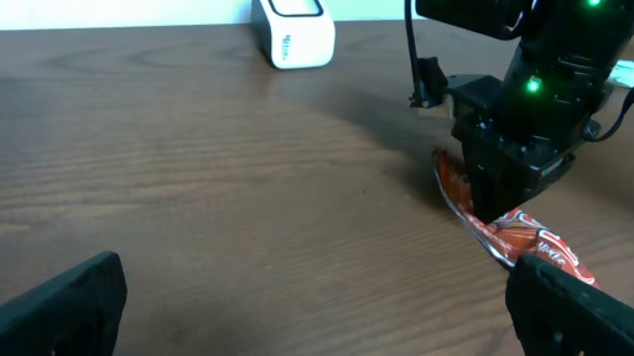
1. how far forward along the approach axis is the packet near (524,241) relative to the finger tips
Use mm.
181 millimeters
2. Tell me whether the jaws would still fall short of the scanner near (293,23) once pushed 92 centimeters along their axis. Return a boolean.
false
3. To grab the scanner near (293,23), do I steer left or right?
left
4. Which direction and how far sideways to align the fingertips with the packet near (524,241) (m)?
right by 0.170 meters
